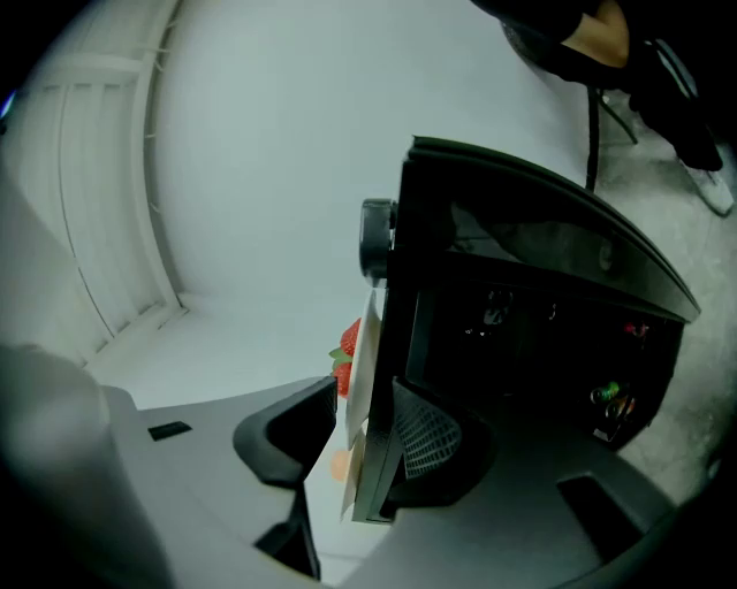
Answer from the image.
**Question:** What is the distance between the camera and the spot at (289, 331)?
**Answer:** 106.5 centimeters.

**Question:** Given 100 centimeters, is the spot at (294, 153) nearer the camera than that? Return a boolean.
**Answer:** True

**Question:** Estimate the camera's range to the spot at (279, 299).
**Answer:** 101.3 centimeters.

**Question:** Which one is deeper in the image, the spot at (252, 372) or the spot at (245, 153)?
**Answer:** The spot at (252, 372).

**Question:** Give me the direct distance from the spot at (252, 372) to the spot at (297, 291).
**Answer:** 52.7 centimeters.

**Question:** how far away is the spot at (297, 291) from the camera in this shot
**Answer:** 96.8 centimeters.

